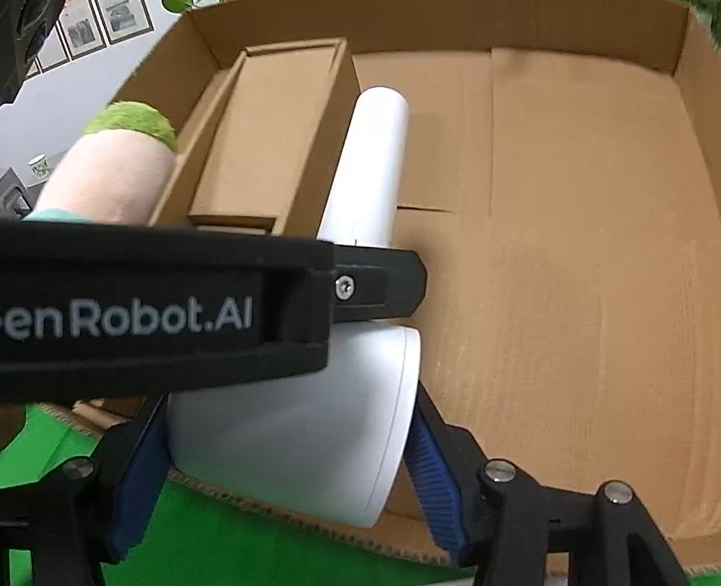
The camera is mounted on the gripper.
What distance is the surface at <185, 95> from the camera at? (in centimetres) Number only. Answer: 34.2
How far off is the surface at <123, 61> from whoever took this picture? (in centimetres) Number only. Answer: 123.2
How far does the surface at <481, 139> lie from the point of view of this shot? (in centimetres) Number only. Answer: 27.4
